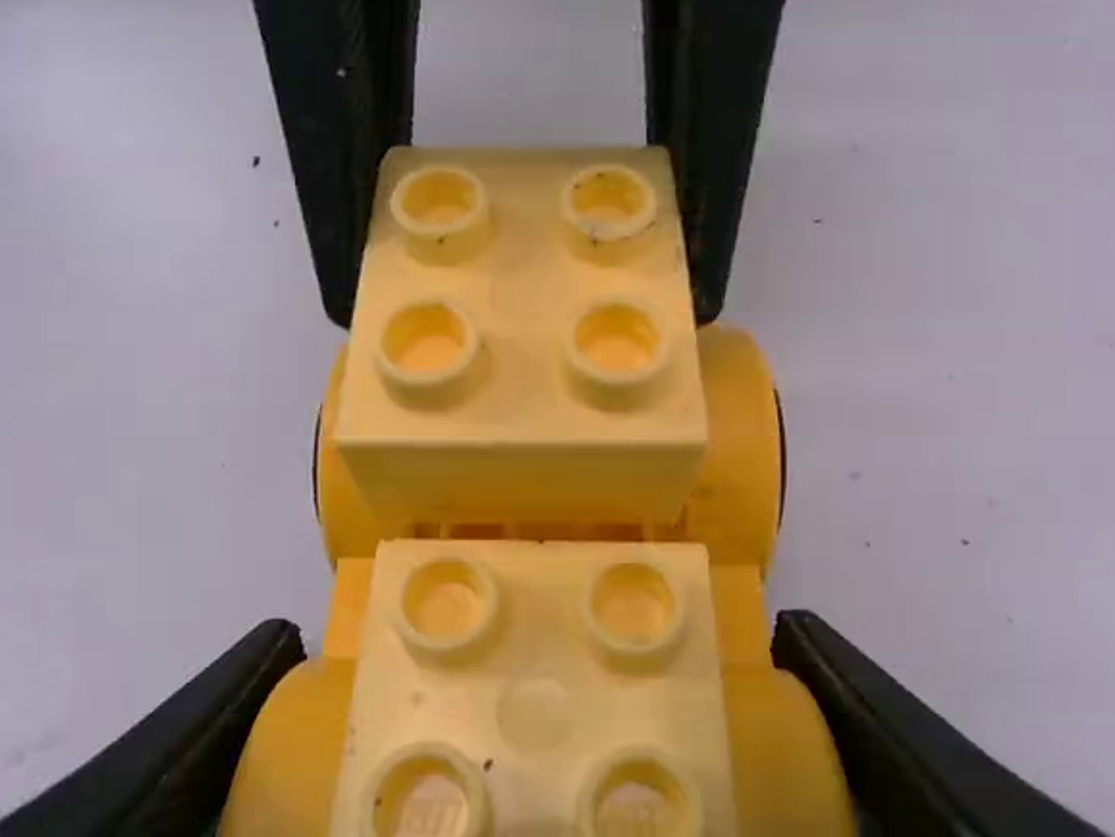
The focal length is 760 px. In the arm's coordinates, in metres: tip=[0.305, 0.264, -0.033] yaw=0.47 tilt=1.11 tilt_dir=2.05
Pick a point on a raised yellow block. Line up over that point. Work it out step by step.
Raised yellow block: at (523, 297)
Going straight down, the gripper lands at: (546, 660)
Offset right in the image ~ -0.001 m
Offset up in the image ~ 0.018 m
Image right, in the arm's axes = (cos(yaw), sin(yaw)) = (cos(0.47), sin(0.47)) = (0.892, 0.453)
Image up, in the arm's axes = (-sin(yaw), cos(yaw)) = (-0.453, 0.892)
Move = offset right * image right + offset up * image up = -0.001 * (0.892, 0.453) + 0.018 * (-0.453, 0.892) = (-0.009, 0.016) m
New position = tip + move = (0.305, 0.264) + (-0.009, 0.016) = (0.296, 0.280) m
Length of the move = sqrt((-0.009)**2 + 0.016**2) = 0.018 m
Lined up to begin with (within 0.02 m)? 0.018 < 0.02, so yes
